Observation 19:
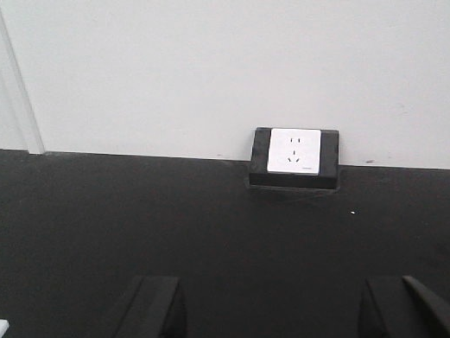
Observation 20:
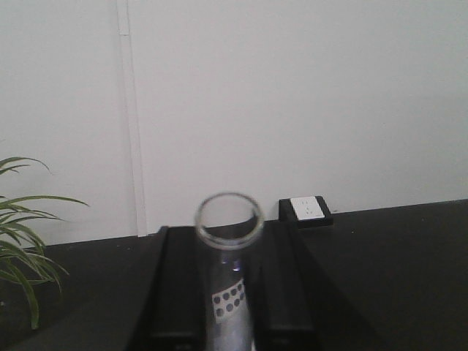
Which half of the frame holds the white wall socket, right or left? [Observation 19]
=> right
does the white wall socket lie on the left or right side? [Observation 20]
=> right
